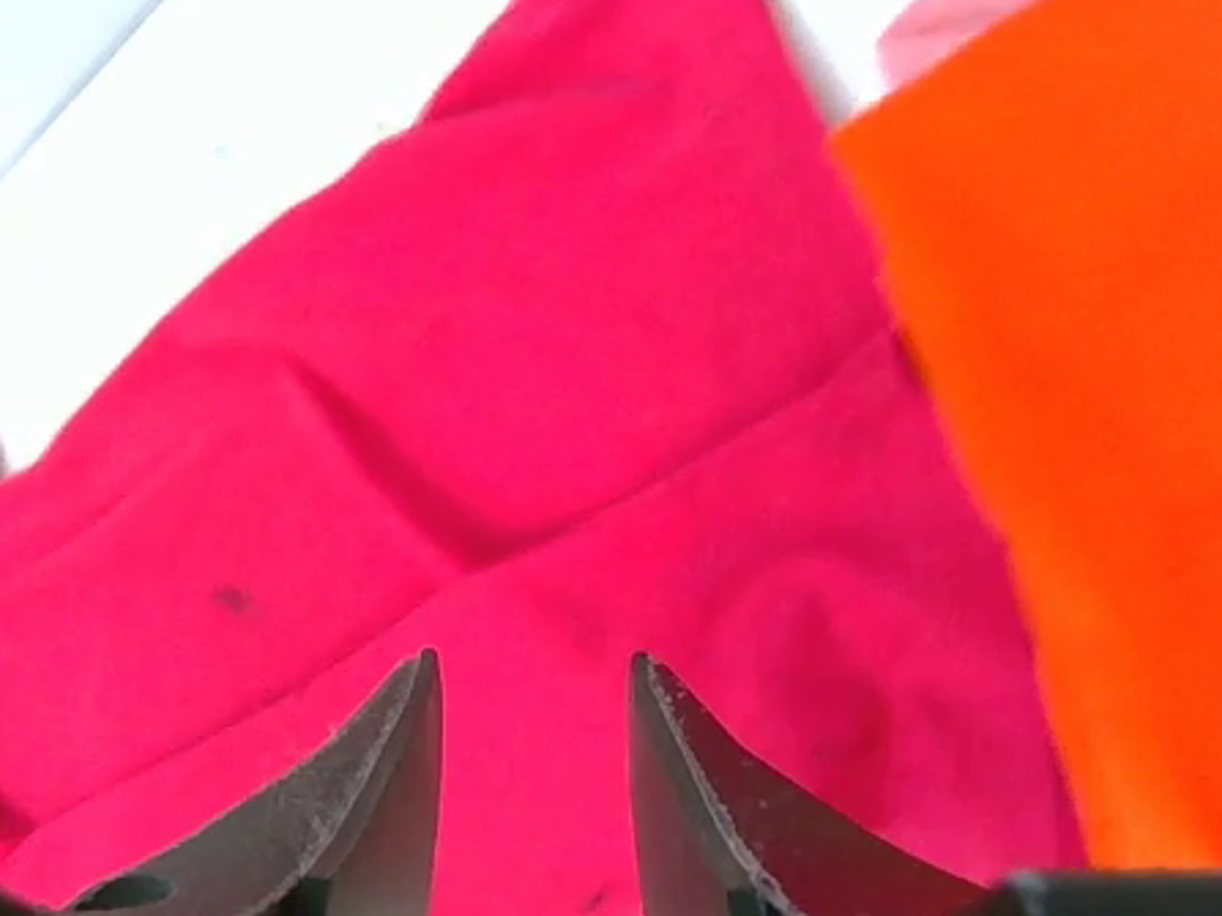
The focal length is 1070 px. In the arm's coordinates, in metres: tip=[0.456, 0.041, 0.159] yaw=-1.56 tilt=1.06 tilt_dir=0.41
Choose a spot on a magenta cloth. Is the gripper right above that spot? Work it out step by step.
Magenta cloth: pixel (556, 400)
Going straight down, the gripper lands at: (859, 656)
Offset right in the image ~ -0.086 m
Offset up in the image ~ 0.073 m
Image right, in the arm's axes = (cos(yaw), sin(yaw)) = (cos(-1.56), sin(-1.56)) = (0.011, -1.000)
Image up, in the arm's axes = (-sin(yaw), cos(yaw)) = (1.000, 0.011)
Move = offset right * image right + offset up * image up = -0.086 * (0.011, -1.000) + 0.073 * (1.000, 0.011) = (0.072, 0.087) m
Goal = tip + move = (0.456, 0.041) + (0.072, 0.087) = (0.528, 0.128) m
Distance to move = sqrt(0.072**2 + 0.087**2) = 0.113 m
Lined up (within 0.02 m)? 0.113 >= 0.02, so no
